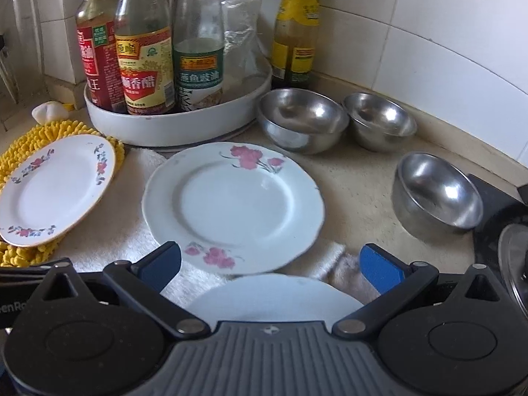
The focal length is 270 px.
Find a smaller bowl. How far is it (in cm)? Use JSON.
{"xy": [300, 121], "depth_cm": 36.4}
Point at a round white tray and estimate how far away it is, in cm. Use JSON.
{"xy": [181, 129], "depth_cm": 30.6}
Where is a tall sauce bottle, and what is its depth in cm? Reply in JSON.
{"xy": [298, 16], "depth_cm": 35.1}
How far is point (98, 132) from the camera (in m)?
0.315
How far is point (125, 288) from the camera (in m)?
0.066
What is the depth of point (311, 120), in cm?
36.3
